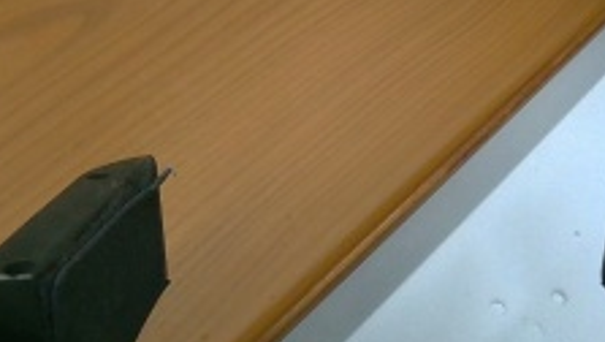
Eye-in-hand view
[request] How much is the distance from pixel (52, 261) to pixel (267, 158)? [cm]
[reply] Pixel (267, 158) lies at a distance from pixel (52, 261) of about 9.6 cm.
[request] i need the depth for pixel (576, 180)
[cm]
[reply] Pixel (576, 180) is at a depth of 15.6 cm.
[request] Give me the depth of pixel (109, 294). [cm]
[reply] Pixel (109, 294) is at a depth of 7.9 cm.
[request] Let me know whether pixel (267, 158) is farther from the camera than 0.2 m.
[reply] No.
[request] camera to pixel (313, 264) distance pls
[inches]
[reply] The distance from the camera to pixel (313, 264) is 5.7 in.
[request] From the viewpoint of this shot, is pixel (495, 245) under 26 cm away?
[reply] Yes.
